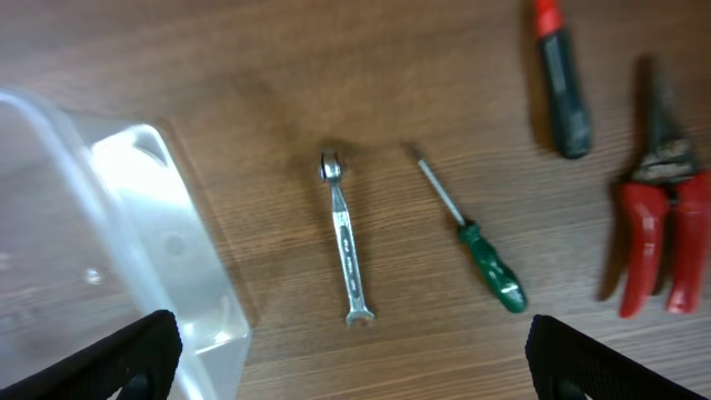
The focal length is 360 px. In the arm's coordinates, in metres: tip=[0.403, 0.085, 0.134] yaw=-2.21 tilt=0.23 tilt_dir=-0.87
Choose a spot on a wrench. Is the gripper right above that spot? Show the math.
Wrench: at (331, 167)
Where the gripper would land: (341, 216)
Offset right in the image ≈ -0.006 m
Offset up in the image ≈ 0.030 m
Image right, in the arm's axes = (cos(yaw), sin(yaw)) = (cos(-2.21), sin(-2.21)) = (-0.597, -0.803)
Image up, in the arm's axes = (-sin(yaw), cos(yaw)) = (0.803, -0.597)
Move = offset right × image right + offset up × image up = -0.006 × (-0.597, -0.803) + 0.030 × (0.803, -0.597) = (0.028, -0.013) m
Goal = tip + move = (0.403, 0.085) + (0.028, -0.013) = (0.431, 0.072) m
Length of the move = √(0.028² + (-0.013)²) = 0.031 m
Lined up (within 0.02 m)? 0.031 ≥ 0.02, so no
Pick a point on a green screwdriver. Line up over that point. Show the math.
Green screwdriver: at (500, 277)
Where the gripper would land: (341, 216)
Offset right in the image ≈ 0.103 m
Offset up in the image ≈ -0.043 m
Image right, in the arm's axes = (cos(yaw), sin(yaw)) = (cos(-2.21), sin(-2.21)) = (-0.597, -0.803)
Image up, in the arm's axes = (-sin(yaw), cos(yaw)) = (0.803, -0.597)
Move = offset right × image right + offset up × image up = 0.103 × (-0.597, -0.803) + (-0.043) × (0.803, -0.597) = (-0.096, -0.057) m
Goal = tip + move = (0.403, 0.085) + (-0.096, -0.057) = (0.307, 0.028) m
Length of the move = √((-0.096)² + (-0.057)²) = 0.112 m
Already lined up (within 0.02 m)? 0.112 ≥ 0.02, so no
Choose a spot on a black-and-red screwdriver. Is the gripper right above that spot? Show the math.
Black-and-red screwdriver: at (571, 129)
Where the gripper would land: (341, 216)
Offset right in the image ≈ 0.137 m
Offset up in the image ≈ 0.052 m
Image right, in the arm's axes = (cos(yaw), sin(yaw)) = (cos(-2.21), sin(-2.21)) = (-0.597, -0.803)
Image up, in the arm's axes = (-sin(yaw), cos(yaw)) = (0.803, -0.597)
Move = offset right × image right + offset up × image up = 0.137 × (-0.597, -0.803) + 0.052 × (0.803, -0.597) = (-0.040, -0.141) m
Goal = tip + move = (0.403, 0.085) + (-0.040, -0.141) = (0.363, -0.056) m
Length of the move = √((-0.040)² + (-0.141)²) = 0.147 m
Lined up (within 0.02 m)? 0.147 ≥ 0.02, so no
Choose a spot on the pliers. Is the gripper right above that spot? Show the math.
Pliers: at (664, 188)
Where the gripper would land: (341, 216)
Offset right in the image ≈ 0.209 m
Offset up in the image ≈ 0.015 m
Image right, in the arm's axes = (cos(yaw), sin(yaw)) = (cos(-2.21), sin(-2.21)) = (-0.597, -0.803)
Image up, in the arm's axes = (-sin(yaw), cos(yaw)) = (0.803, -0.597)
Move = offset right × image right + offset up × image up = 0.209 × (-0.597, -0.803) + 0.015 × (0.803, -0.597) = (-0.113, -0.177) m
Goal = tip + move = (0.403, 0.085) + (-0.113, -0.177) = (0.290, -0.092) m
Length of the move = √((-0.113)² + (-0.177)²) = 0.210 m
Lined up (within 0.02 m)? 0.210 ≥ 0.02, so no
